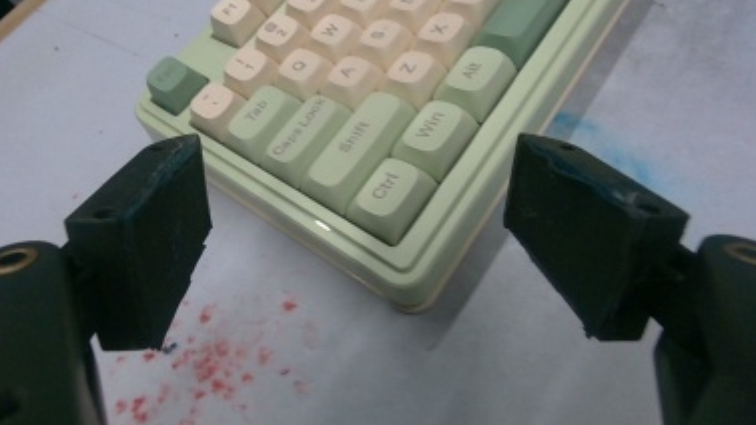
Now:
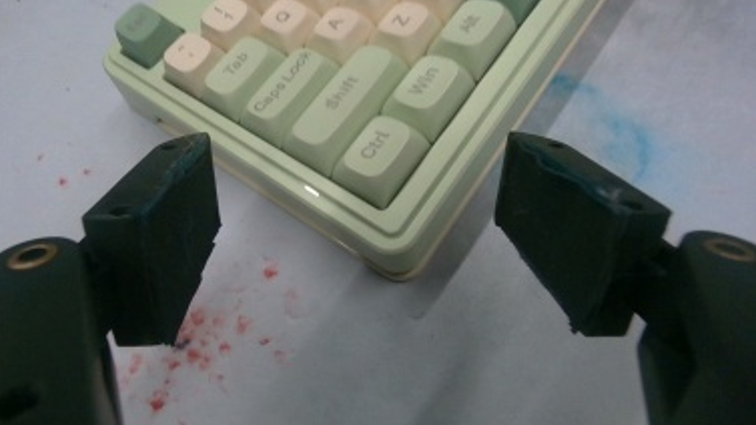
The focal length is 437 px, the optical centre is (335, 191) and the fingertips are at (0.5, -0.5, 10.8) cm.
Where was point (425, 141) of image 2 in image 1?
[433, 182]
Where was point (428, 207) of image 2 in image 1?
[436, 243]
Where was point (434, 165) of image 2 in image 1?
[441, 204]
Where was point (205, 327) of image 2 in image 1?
[228, 358]
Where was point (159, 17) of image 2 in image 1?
[186, 68]
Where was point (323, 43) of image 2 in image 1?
[336, 90]
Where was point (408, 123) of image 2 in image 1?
[416, 165]
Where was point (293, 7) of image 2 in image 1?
[308, 56]
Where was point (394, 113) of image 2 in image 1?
[402, 155]
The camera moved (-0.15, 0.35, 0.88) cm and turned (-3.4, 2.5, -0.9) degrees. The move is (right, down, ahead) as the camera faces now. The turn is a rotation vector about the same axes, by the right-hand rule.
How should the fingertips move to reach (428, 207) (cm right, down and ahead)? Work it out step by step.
In image 1: (436, 243)
Lens distortion: small
Without the rotation = (436, 243) rotated by (3.4, -2.5, 0.9) degrees = (415, 218)
Shift in x = 415 − 428 = -13 px
Pixels from centre = 415 − 335 = 80 px
Depth = (focal length × move right − pixels from centre × move ahead) ÷ shift = (437 × (-0.15) − 80 × 0.88) ÷ (-13) = (-65.55 − 70.4) ÷ (-13) = -135.95 ÷ (-13) = 10.5 cm
Right of the camera = (x − centre x) × depth ÷ focal length = (428 − 335) × 10.5 ÷ 437 = 2.2 cm
Down from the camera = (y − centre y) × depth ÷ focal length = (207 − 191) × 10.5 ÷ 437 = 0.4 cm
From the fingertips = (right, down, depth) − fingertips = (2.2, 0.4, 10.5) − (0.5, -0.5, 10.8) = (1.7, 0.9, -0.3) cm
Between the fingers? yes
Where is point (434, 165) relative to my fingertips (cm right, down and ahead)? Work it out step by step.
In image 1: (441, 204)
Lens distortion: small
Without the rotation = (441, 204) rotated by (3.4, -2.5, 0.9) degrees = (421, 180)
Shift in y = 180 − 165 = 15 px
Pixels from centre = 180 − 191 = -11 px
Depth = (focal length × move down − pixels from centre × move ahead) ÷ shift = (437 × 0.35 − (-11) × 0.88) ÷ 15 = (152.95 − (-9.68)) ÷ 15 = 162.63 ÷ 15 = 10.8 cm
Right of the camera = (x − centre x) × depth ÷ focal length = (434 − 335) × 10.8 ÷ 437 = 2.4 cm
Down from the camera = (y − centre y) × depth ÷ focal length = (165 − 191) × 10.8 ÷ 437 = -0.6 cm
From the fingertips = (right, down, depth) − fingertips = (2.4, -0.6, 10.8) − (0.5, -0.5, 10.8) = (1.9, -0.1, 0.0) cm
Between the fingers? yes
